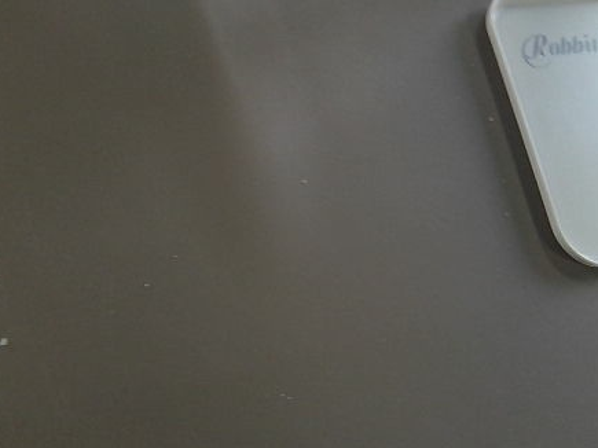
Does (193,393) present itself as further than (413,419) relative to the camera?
No

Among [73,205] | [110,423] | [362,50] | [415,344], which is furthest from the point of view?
[362,50]

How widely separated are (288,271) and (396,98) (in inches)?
5.93

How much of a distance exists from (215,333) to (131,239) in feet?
0.243

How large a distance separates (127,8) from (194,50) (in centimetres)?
5.0

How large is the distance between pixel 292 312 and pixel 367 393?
6.8cm

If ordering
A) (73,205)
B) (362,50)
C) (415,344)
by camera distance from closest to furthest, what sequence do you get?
(73,205) → (415,344) → (362,50)

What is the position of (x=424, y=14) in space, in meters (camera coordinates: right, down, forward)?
(0.094, -0.157, 0.478)

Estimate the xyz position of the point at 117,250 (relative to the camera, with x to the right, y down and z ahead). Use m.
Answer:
(-0.106, 0.016, 0.378)

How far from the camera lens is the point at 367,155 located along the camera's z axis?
434 millimetres

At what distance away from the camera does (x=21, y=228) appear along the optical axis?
0.368m

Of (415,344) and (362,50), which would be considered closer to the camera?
(415,344)

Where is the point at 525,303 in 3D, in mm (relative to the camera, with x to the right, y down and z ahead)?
(155, 54, 432)

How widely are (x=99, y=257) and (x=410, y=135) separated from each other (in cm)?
22.2

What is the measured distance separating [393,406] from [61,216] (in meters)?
0.229

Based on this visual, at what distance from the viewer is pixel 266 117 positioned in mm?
424

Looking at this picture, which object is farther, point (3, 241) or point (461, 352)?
point (461, 352)

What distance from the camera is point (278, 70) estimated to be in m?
0.436

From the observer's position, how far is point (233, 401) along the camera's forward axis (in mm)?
370

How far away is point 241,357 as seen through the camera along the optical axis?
0.378 metres

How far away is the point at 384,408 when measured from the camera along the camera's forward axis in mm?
389

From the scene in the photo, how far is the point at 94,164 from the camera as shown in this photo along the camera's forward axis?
0.388m

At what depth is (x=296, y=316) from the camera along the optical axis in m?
0.392
